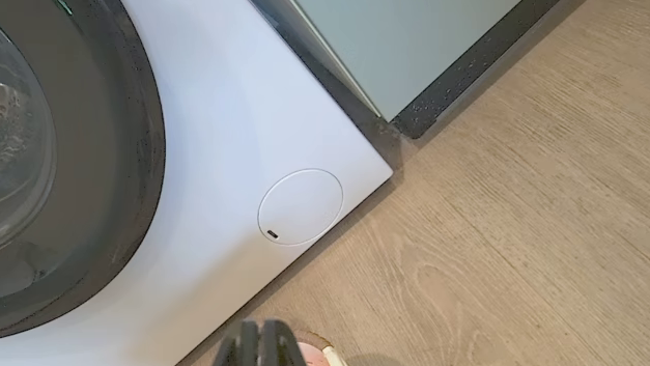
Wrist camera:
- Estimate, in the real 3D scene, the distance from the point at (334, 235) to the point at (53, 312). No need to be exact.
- 0.38 metres
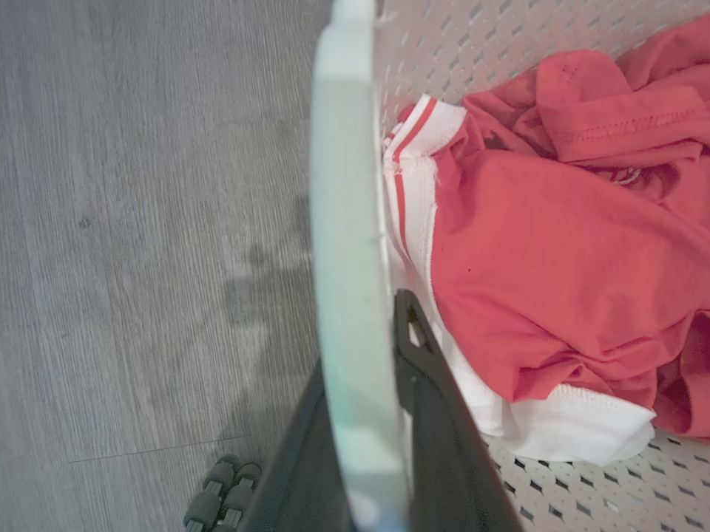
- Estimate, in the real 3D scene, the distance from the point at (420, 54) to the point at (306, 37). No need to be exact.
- 0.29 metres
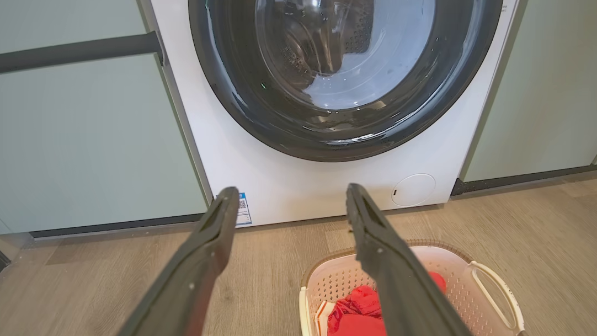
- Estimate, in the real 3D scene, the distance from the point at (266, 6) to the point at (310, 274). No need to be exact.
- 0.44 metres
